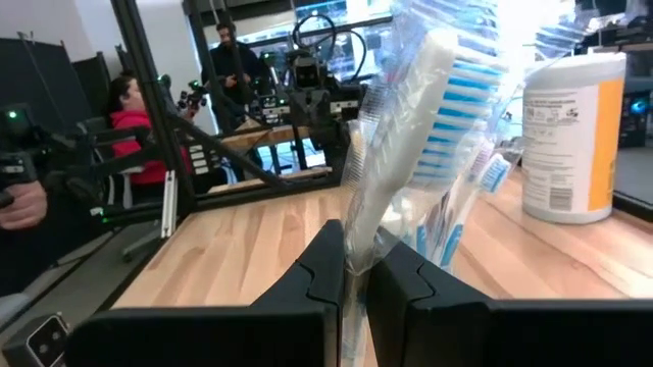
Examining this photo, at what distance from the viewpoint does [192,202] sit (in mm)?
760

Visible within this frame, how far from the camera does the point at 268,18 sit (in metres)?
4.311

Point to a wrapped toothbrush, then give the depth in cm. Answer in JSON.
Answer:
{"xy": [408, 134], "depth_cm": 7.1}

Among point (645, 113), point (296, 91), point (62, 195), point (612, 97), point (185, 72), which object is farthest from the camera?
point (185, 72)

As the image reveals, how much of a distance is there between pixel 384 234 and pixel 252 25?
477.5cm

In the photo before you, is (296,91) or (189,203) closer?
(296,91)

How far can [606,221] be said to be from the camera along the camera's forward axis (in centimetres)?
43.5

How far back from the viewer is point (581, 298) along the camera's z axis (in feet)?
1.061

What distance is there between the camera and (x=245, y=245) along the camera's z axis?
567 mm

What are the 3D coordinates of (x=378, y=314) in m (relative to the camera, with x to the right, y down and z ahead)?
(0.013, 0.033, 0.081)

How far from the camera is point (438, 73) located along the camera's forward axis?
6.6 cm

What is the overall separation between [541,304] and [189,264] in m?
0.568

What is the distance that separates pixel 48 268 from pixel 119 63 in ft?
7.200

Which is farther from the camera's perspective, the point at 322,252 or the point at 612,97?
the point at 612,97

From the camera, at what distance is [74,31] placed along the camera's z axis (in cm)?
319.9

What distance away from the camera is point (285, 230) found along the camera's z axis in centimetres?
59.2

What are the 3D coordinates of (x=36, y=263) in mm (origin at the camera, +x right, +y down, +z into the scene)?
(-2141, 618, 2439)

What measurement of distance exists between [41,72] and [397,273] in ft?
11.916
